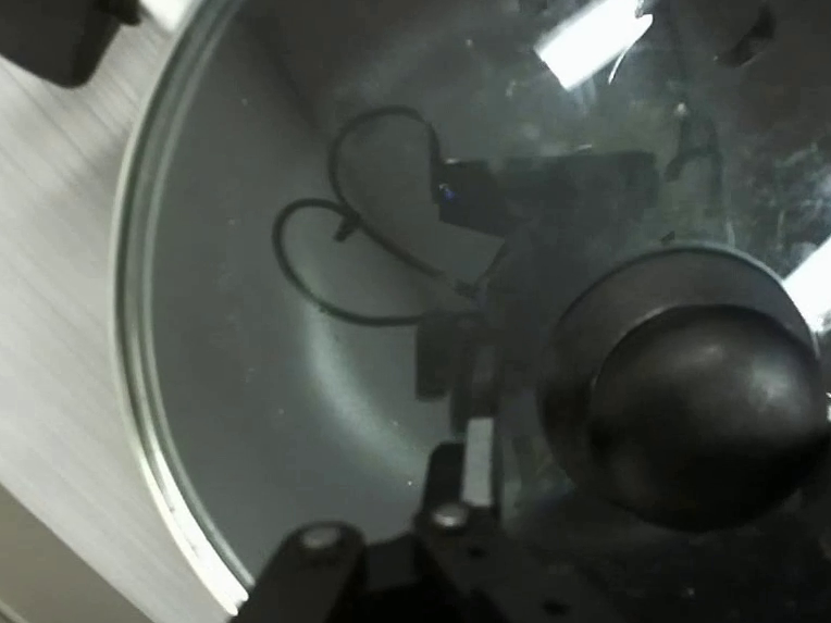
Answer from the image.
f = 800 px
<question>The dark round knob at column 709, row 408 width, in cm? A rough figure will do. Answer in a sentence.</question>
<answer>The physical width of the dark round knob at column 709, row 408 comes out to 5 cm.</answer>
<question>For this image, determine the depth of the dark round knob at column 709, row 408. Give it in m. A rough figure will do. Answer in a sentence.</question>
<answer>In camera coordinates, the dark round knob at column 709, row 408 has a depth of 0.15 m.</answer>
